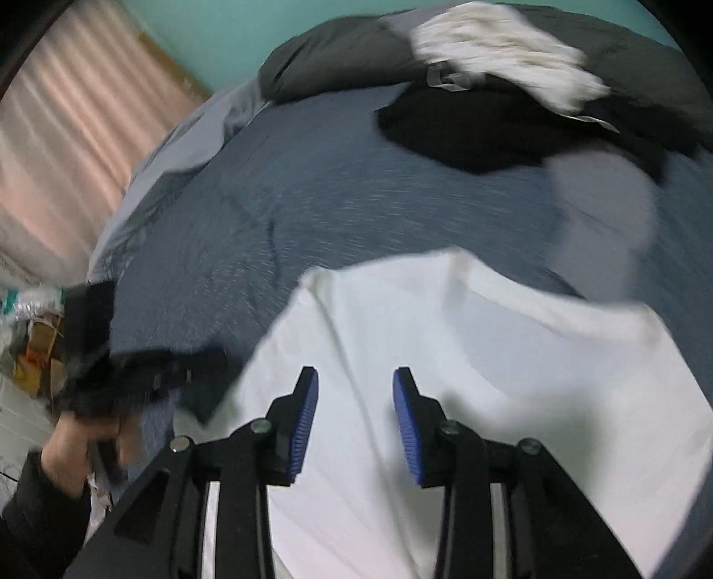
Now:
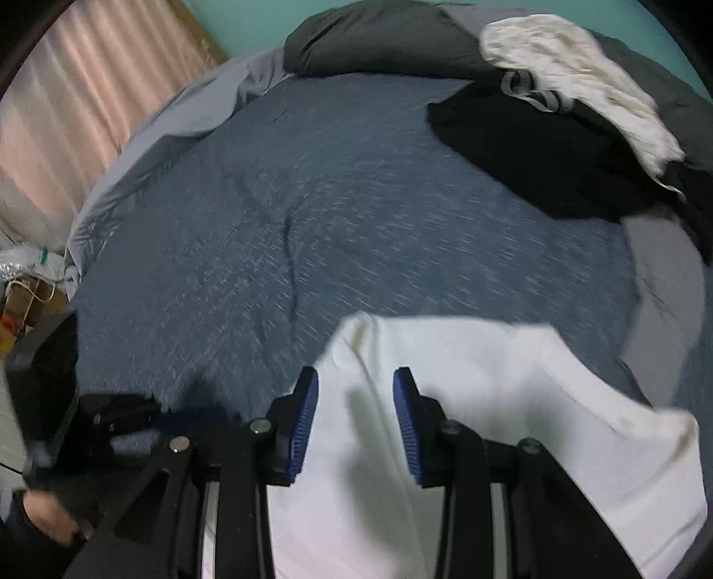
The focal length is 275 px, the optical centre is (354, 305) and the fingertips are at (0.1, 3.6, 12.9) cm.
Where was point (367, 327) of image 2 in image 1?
[323, 276]
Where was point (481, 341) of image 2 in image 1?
[406, 271]
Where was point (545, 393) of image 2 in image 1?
[467, 304]
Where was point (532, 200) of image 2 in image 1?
[456, 165]
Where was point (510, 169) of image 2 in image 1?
[434, 146]
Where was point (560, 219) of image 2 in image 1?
[482, 174]
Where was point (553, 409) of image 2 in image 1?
[477, 315]
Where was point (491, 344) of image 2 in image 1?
[414, 271]
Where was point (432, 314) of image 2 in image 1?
[369, 259]
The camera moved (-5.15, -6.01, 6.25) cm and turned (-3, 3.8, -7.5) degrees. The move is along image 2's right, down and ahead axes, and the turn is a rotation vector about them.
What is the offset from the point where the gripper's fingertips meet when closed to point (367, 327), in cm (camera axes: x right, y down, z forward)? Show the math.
Match in image 1: (323, 276)
Lens distortion: small
Corrected for the turn = (323, 276) rotated by (3, -3.8, 7.5) degrees = (309, 256)
Disparity in y = 256 - 327 = -71 px
Pixels from centre = 256 - 305 = -49 px
Depth = (focal length · move down - pixels from centre · move ahead) / disparity = (275 · (-6.01) - (-49) · 6.25) / (-71) = (-1652.75 - (-306.25)) / (-71) = -1346.5 / (-71) = 19.0 cm
Right of the camera = (x - centre x) · depth / focal length = (367 - 354) · 19.0 / 275 = 0.9 cm
Down from the camera = (y - centre y) · depth / focal length = (327 - 305) · 19.0 / 275 = 1.5 cm
From the fingertips = (right, down, depth) - fingertips = (0.9, 1.5, 19.0) - (0.1, 3.6, 12.9) = (0.8, -2.1, 6.1) cm
Between the fingers? no
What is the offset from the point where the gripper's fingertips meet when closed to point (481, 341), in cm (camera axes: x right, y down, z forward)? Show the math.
Match in image 1: (406, 271)
Lens distortion: too large to triangulate
Depth by eye ≈ 16.9 cm
Right of the camera ≈ 8.5 cm
Down from the camera ≈ 2.4 cm
From the fingertips = (right, down, depth) - fingertips = (8.5, 2.4, 16.9) - (0.1, 3.6, 12.9) = (8.4, -1.2, 4.0) cm
Between the fingers? no
